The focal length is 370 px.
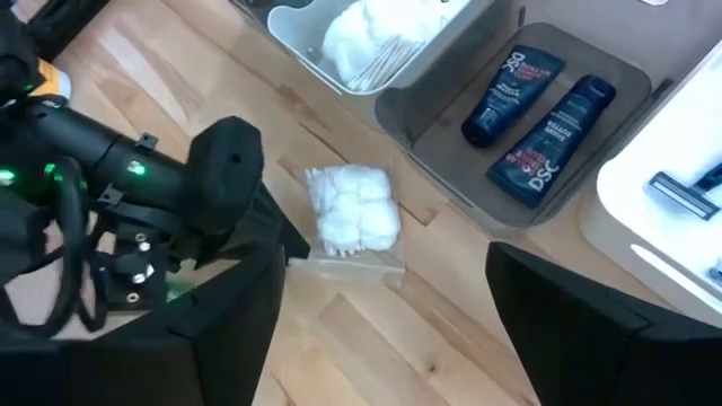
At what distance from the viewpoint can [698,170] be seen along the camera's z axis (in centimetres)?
25.6

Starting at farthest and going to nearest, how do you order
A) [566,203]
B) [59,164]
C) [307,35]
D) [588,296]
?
[307,35] → [566,203] → [59,164] → [588,296]

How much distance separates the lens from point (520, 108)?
29.0 cm

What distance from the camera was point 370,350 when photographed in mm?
288

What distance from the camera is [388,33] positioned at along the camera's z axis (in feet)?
1.004

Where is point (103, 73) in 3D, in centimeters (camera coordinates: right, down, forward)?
(-34.1, -16.9, 48.4)

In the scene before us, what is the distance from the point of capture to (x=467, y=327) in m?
0.273

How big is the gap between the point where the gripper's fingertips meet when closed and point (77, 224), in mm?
181

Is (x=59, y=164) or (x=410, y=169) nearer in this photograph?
(x=59, y=164)

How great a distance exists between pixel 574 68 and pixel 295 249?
27.5 centimetres

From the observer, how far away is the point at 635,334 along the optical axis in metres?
0.062

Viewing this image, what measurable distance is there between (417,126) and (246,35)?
0.247m

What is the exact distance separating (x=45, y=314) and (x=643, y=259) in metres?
0.540

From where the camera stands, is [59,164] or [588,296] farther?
[59,164]

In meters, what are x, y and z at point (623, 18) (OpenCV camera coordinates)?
(0.197, -0.137, 0.272)

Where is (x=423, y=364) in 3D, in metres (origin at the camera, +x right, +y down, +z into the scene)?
(0.048, 0.122, 0.274)

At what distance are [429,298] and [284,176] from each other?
0.576 feet

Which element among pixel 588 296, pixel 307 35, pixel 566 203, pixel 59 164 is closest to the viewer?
pixel 588 296

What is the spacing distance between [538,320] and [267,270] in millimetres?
66

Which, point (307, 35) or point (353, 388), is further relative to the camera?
point (307, 35)

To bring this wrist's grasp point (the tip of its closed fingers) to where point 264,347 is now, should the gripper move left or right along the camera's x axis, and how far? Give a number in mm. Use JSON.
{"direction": "left", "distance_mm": 34}

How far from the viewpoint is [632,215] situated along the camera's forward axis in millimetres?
260

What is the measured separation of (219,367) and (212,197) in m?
0.144

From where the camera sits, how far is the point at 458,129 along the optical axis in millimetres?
319

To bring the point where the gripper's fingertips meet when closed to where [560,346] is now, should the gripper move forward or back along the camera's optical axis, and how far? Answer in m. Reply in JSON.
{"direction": "back", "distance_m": 0.029}

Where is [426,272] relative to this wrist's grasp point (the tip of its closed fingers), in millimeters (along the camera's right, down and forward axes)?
(43, 38, 184)

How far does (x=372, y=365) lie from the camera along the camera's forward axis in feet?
0.931
